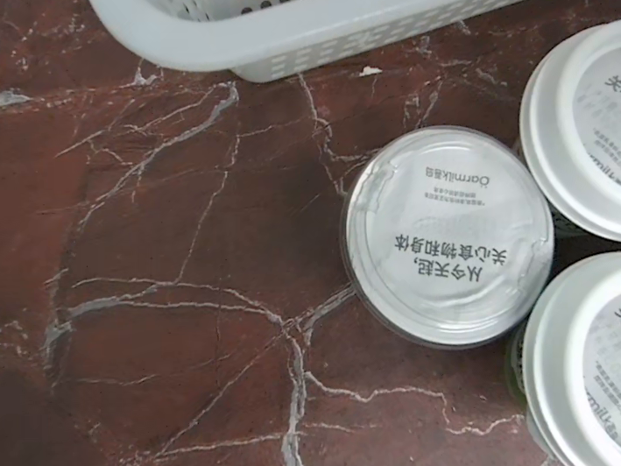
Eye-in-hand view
> Could you tell me the width of the yogurt cup at pixel (443, 220) (cm)?
It measures about 7.0 cm.
> Camera distance of the yogurt cup at pixel (443, 220) (cm)?
Roughly 20.8 cm from the viewpoint.
